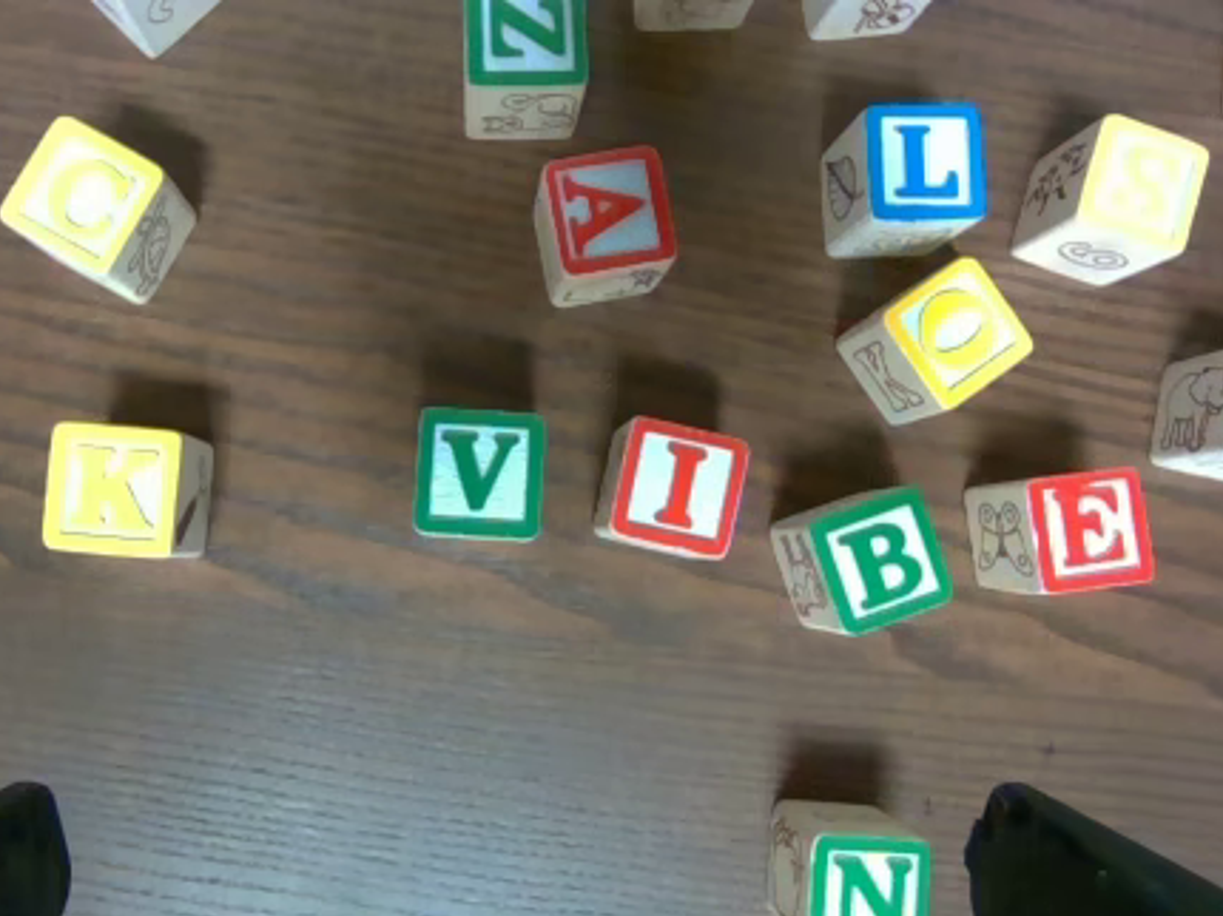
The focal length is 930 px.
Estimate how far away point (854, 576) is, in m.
0.226
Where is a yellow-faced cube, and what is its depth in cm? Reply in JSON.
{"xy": [126, 510], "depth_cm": 21.6}
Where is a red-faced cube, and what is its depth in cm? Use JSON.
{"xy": [669, 496], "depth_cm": 22.4}
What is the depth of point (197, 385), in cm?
24.8
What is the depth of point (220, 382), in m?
0.248
